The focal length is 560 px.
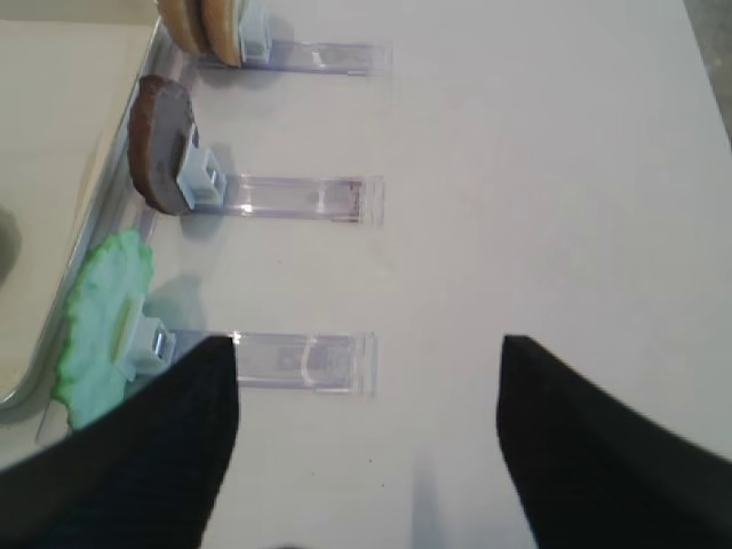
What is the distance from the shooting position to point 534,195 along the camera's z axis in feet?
1.386

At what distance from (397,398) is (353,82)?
0.273m

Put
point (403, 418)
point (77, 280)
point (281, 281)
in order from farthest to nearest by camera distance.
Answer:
point (281, 281) → point (403, 418) → point (77, 280)

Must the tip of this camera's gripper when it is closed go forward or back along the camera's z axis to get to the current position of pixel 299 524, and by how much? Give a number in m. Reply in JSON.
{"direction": "forward", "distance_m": 0.186}

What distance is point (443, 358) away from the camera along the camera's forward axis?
358 mm

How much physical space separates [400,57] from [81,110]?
270 millimetres

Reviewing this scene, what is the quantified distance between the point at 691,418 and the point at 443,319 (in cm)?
15.9

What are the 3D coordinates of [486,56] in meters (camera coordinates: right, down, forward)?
(0.104, -0.177, 0.495)

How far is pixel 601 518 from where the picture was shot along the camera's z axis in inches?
2.95

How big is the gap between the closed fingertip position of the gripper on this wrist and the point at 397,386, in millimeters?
233

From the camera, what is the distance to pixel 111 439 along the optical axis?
77 millimetres

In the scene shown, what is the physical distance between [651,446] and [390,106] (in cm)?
41.7

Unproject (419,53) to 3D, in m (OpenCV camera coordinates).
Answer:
(0.044, -0.181, 0.496)

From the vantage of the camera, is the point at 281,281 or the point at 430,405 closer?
the point at 430,405

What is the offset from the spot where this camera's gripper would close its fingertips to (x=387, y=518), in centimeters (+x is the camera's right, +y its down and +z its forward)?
(1.0, 11.9, 18.8)

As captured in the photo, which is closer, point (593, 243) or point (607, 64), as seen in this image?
point (593, 243)

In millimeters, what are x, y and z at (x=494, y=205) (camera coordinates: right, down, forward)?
(94, -39, 417)

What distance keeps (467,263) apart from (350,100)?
0.177m

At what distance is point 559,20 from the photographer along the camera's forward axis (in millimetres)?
521

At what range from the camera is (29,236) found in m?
0.397

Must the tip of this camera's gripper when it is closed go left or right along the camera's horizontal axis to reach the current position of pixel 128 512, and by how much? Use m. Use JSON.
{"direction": "left", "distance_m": 0.029}

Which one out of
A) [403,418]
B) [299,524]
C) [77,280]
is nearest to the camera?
[77,280]

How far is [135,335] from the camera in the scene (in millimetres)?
315

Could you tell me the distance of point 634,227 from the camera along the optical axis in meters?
0.409

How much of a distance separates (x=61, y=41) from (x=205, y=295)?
0.965 ft

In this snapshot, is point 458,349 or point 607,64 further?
point 607,64

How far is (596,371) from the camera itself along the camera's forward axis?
1.166 feet
